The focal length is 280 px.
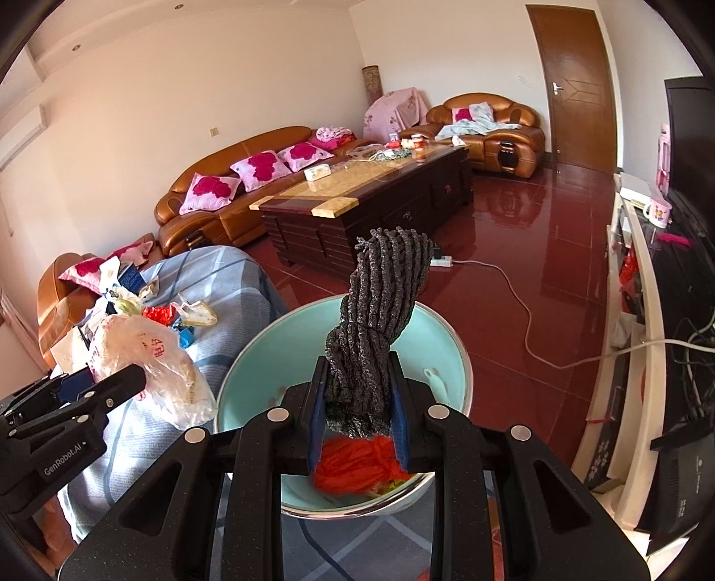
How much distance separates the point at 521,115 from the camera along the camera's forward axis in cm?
199.9

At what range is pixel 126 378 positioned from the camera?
0.383 feet

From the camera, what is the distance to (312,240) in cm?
128.9

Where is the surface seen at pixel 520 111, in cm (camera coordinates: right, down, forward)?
(172.6, -187.2, 199.7)

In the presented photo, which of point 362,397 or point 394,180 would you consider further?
point 394,180

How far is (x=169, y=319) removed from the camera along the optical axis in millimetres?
311

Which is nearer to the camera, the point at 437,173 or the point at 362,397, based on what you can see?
the point at 362,397

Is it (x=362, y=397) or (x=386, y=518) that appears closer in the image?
(x=362, y=397)

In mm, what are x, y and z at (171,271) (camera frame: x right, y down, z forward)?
(-379, -45, 485)

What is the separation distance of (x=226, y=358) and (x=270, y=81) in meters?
3.572

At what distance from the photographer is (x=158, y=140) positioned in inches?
76.15

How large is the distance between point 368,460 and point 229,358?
7.57 inches

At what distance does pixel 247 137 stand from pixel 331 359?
3260 millimetres

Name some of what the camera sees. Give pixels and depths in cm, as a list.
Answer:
- turquoise basin [455,357]: 20.8 cm

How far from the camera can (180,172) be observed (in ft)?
7.265

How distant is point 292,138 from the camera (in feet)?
8.524

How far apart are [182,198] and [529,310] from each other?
105.57 inches

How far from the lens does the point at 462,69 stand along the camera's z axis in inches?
94.81
